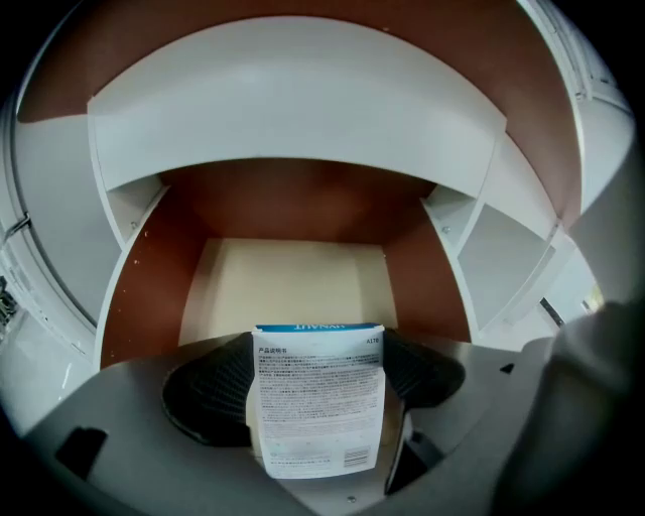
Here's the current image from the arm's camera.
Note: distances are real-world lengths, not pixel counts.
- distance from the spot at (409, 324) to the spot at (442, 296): 59 millimetres
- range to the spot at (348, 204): 159 millimetres
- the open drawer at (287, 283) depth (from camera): 184 millimetres
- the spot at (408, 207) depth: 159 millimetres
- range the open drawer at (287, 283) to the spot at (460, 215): 197 millimetres
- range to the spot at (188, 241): 161 millimetres
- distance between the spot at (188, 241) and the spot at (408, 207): 278 millimetres
